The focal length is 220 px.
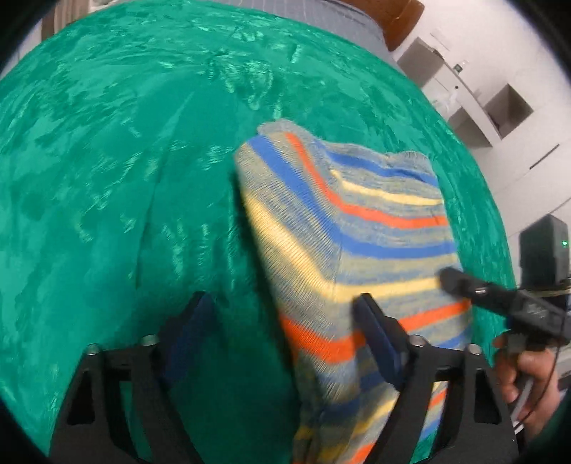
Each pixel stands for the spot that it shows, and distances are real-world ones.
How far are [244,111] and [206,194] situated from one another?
0.082 meters

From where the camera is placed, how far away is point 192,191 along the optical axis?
10.7 centimetres

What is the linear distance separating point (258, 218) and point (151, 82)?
163 millimetres

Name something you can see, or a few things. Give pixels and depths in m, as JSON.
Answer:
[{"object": "striped sweater", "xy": [357, 228], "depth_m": 0.119}, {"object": "green bedspread", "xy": [107, 178], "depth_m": 0.089}]

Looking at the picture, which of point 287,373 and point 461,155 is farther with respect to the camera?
point 461,155

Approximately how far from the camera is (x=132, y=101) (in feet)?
0.369

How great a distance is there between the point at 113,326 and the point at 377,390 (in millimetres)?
124

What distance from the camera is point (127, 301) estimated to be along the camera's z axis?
7.6 centimetres

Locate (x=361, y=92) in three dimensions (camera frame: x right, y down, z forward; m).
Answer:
(0.117, -0.216, 0.264)

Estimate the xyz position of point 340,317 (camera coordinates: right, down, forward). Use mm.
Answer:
(25, 35, 88)

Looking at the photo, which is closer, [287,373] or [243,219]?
[287,373]

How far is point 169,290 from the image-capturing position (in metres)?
0.086

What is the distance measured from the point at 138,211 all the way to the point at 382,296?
5.32 inches

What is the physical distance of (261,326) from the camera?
3.76 inches

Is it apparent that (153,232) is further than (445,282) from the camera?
No

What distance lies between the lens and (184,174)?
0.109 m

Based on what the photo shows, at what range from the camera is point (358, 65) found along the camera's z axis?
360 millimetres

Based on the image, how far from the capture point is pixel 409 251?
131 mm
